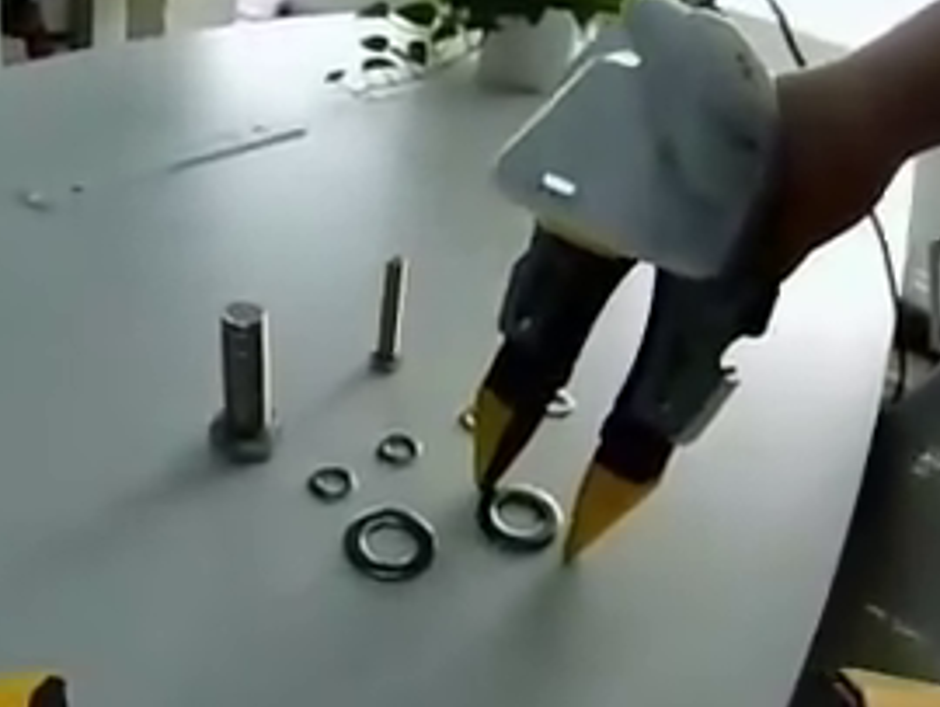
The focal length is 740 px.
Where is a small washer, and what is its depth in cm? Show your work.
Location: (370, 524)
Endpoints: (346, 543), (433, 543)
Size in the image = 433 - 346 = 87 px
True size: about 3.4 cm
Depth = focal length * true size / size in the image = 740 * 3.4 / 87 = 28.9 cm
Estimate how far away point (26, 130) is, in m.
0.684
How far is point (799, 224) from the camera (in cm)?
23.3
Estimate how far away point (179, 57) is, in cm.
102.0
